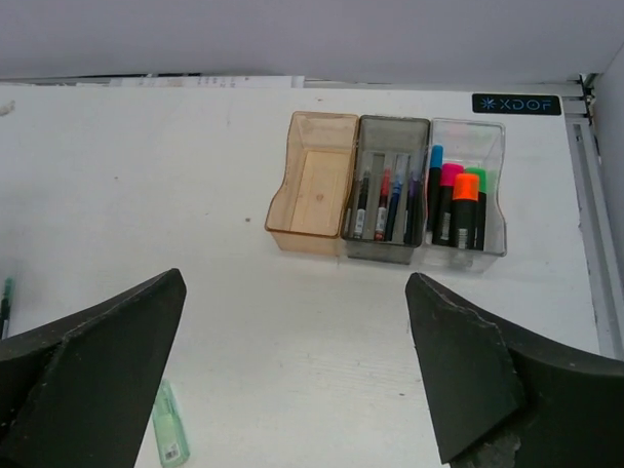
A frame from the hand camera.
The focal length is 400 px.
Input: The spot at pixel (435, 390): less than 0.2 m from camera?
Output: Yes
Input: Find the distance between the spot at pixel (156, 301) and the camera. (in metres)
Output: 0.124 m
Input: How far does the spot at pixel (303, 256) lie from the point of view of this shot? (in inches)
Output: 18.7 in
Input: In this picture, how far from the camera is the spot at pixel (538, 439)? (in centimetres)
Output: 6.5 cm
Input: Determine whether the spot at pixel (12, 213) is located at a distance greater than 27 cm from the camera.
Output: Yes
